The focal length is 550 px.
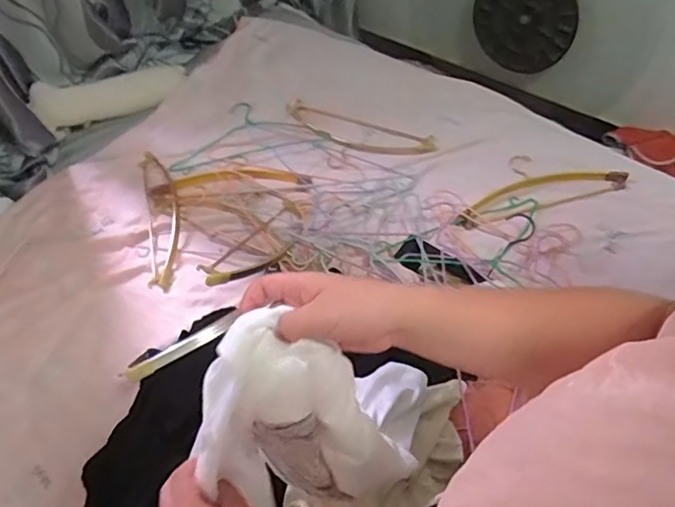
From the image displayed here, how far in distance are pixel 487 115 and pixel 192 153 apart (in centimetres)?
67.8

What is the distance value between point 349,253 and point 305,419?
670 millimetres

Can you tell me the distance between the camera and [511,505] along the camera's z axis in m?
0.238

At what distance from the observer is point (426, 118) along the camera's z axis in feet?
4.010

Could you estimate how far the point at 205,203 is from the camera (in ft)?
3.896

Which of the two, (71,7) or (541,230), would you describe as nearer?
(541,230)

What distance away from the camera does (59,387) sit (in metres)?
0.996

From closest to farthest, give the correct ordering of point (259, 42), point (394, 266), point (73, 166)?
point (394, 266), point (73, 166), point (259, 42)

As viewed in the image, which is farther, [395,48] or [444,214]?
[395,48]

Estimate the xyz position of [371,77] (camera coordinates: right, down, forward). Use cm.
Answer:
(7.9, -41.3, 130.1)

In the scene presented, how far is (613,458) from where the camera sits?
22.2 centimetres

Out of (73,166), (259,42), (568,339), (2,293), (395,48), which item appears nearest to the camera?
(568,339)

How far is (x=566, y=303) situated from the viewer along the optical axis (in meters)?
0.399

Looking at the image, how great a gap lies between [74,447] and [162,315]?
268 mm

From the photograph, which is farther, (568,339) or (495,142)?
(495,142)

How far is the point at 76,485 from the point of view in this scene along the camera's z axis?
0.888 meters

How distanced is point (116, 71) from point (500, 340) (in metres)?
1.274

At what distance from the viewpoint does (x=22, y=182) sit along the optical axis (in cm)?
124.9

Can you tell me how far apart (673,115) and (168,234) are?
1311mm

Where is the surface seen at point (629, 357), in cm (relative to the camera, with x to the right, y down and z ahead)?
(14.0, 5.0, 26.5)

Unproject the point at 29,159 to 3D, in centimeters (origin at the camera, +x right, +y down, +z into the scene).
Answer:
(-69.4, -21.2, 124.9)

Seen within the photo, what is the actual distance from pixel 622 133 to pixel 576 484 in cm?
153.8

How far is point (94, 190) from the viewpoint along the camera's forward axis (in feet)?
4.044
